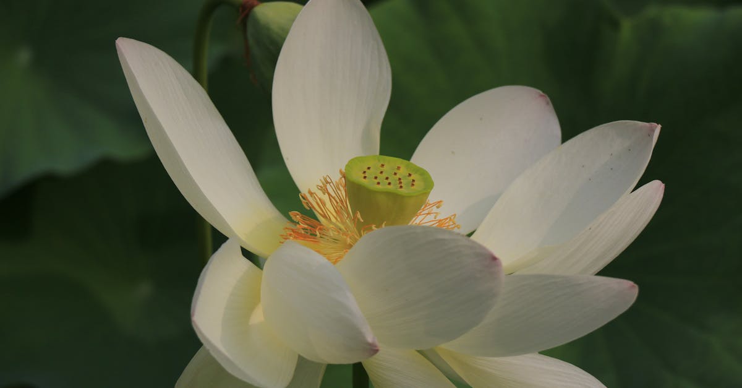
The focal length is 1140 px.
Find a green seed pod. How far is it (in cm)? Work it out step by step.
Pixel: (386, 189)
Edges: (345, 181), (426, 197)
Apparent size = √((426 − 345)² + (197 − 181)²) = 83 px
True size ≈ 3.0 cm
Depth = focal length × true size ÷ apparent size = 1140 × 3.0 ÷ 83 = 41.2 cm
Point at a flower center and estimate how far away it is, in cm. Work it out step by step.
Pixel: (364, 204)
Edges: (284, 229), (433, 184)
Apparent size = √((433 − 284)² + (229 − 184)²) = 156 px
True size ≈ 5.8 cm
Depth = focal length × true size ÷ apparent size = 1140 × 5.8 ÷ 156 = 42.4 cm
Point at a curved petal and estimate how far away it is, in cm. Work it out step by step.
Pixel: (199, 148)
Edges: (123, 38), (270, 252)
Apparent size = √((270 − 123)² + (252 − 38)²) = 260 px
True size ≈ 9.0 cm
Depth = focal length × true size ÷ apparent size = 1140 × 9.0 ÷ 260 = 39.5 cm
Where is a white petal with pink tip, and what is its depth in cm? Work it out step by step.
Pixel: (486, 148)
Edges: (431, 198), (542, 93)
Apparent size = √((542 − 431)² + (198 − 93)²) = 153 px
True size ≈ 6.0 cm
Depth = focal length × true size ÷ apparent size = 1140 × 6.0 ÷ 153 = 44.7 cm
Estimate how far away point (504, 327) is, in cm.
35.6
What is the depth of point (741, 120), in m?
0.56
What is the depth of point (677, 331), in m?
0.54
